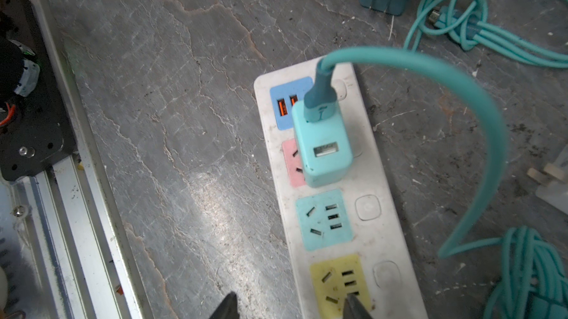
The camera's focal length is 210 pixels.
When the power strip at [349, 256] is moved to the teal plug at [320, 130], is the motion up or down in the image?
up
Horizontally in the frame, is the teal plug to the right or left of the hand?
right
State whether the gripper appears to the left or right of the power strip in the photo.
left
